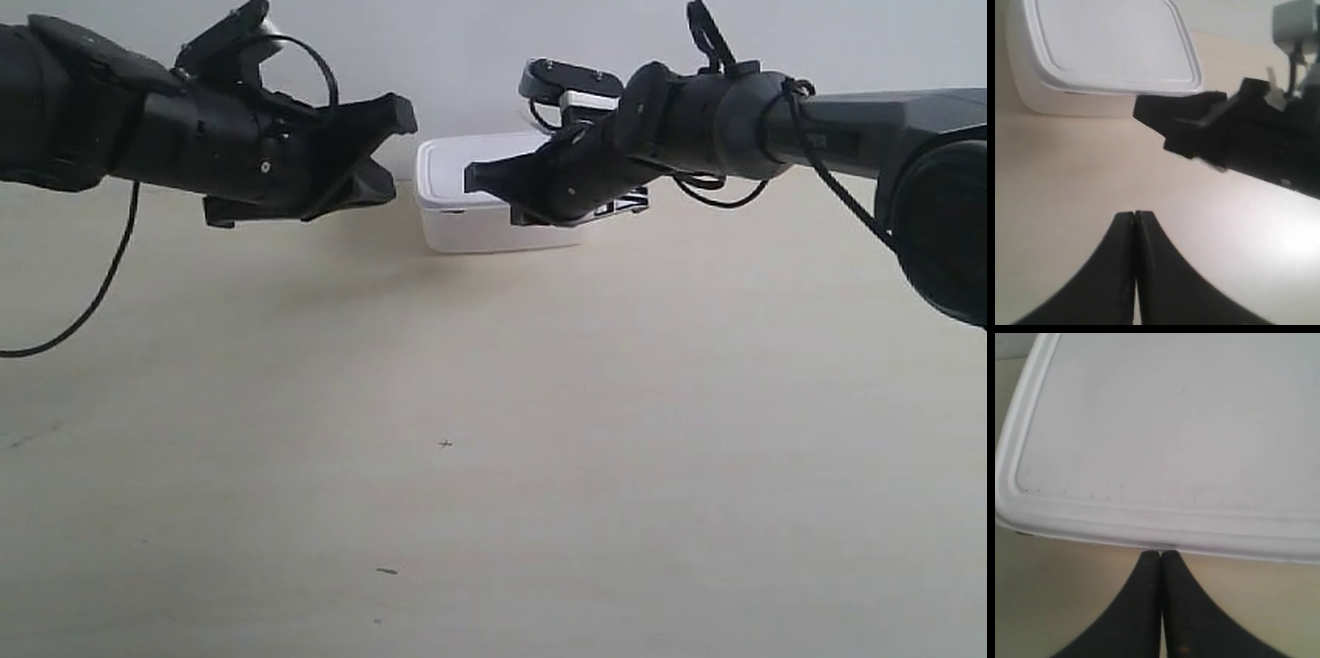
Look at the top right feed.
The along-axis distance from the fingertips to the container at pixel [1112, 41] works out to 8.7 in.
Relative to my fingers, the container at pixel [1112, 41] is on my left.
